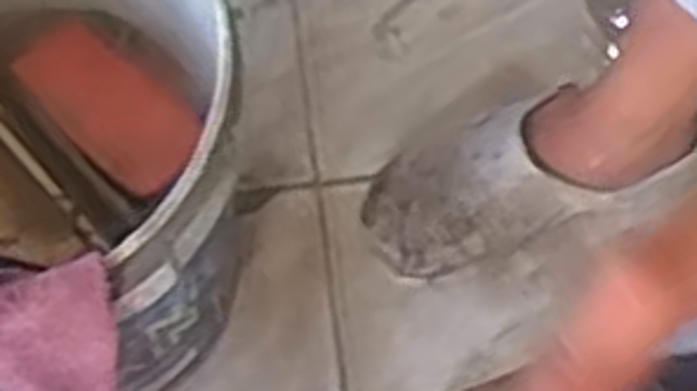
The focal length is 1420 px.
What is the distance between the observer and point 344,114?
1157 millimetres

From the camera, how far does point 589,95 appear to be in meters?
1.033

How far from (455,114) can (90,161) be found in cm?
33.2

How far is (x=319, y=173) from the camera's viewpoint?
3.730ft

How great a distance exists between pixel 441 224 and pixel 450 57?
0.596 ft

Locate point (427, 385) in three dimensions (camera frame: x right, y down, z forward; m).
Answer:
(0.060, 0.144, 1.077)

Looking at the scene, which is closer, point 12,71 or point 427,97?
point 12,71

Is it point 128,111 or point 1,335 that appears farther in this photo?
point 128,111

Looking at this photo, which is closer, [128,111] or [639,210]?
[128,111]

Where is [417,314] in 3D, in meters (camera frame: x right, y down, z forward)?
(0.054, 0.092, 1.094)

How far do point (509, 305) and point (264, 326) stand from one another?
0.188 meters

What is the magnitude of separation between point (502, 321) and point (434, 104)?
192mm

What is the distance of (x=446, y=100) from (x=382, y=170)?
0.101 metres

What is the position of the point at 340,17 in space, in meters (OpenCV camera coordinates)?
(-0.007, -0.149, 1.190)

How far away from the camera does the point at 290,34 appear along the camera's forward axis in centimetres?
118.3

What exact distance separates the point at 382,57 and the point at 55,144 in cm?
31.9

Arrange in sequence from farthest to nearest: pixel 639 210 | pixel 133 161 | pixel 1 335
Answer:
pixel 639 210 → pixel 133 161 → pixel 1 335

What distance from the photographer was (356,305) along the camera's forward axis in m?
1.099

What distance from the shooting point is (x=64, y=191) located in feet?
3.079

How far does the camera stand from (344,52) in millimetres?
1178

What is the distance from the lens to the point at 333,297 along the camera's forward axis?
3.614 feet

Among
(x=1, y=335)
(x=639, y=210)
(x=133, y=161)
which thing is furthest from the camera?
(x=639, y=210)

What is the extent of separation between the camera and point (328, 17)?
119.1 cm
